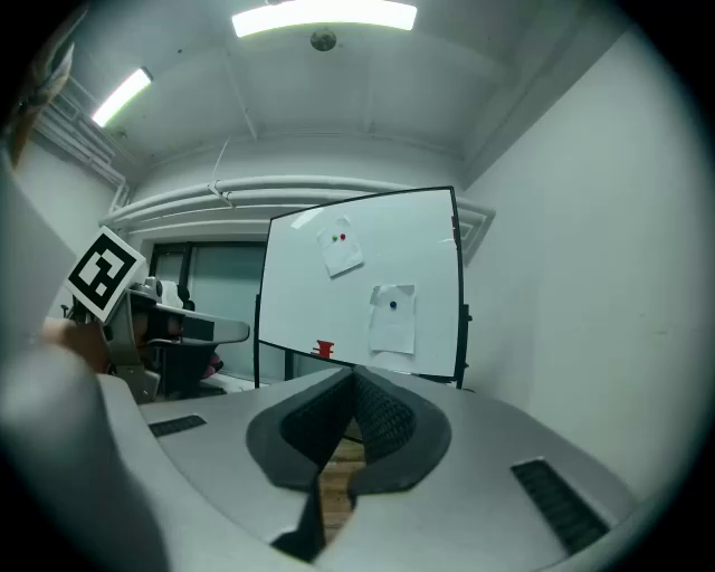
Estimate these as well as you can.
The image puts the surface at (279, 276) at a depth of 101.1 centimeters.
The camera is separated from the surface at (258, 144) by 170.3 centimeters.
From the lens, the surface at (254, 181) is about 110.8 centimeters away.
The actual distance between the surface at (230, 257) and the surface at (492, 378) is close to 302.5 centimeters.
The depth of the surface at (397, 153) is 183.4 centimeters.
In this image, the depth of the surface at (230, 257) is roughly 176.4 centimeters.
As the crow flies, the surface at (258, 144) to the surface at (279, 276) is 213.7 centimeters.
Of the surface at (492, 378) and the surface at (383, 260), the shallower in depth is the surface at (383, 260).
